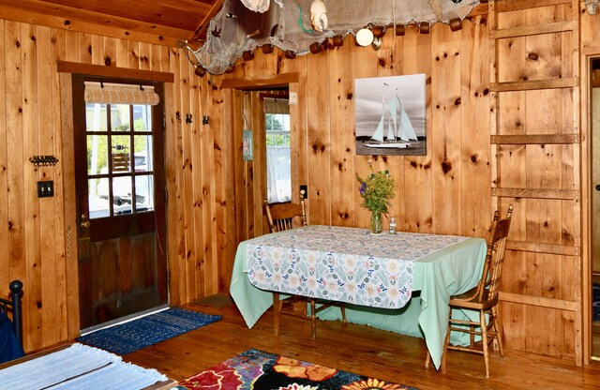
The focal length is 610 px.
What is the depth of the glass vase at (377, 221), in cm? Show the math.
Edge pixels: (376, 211), (376, 234)
Actual span ~ 17.3 cm
Span in pixels = 234 - 211 = 23 px
Distance = focal length * actual span / span in pixels = 610 * 17.3 / 23 = 458.8 cm
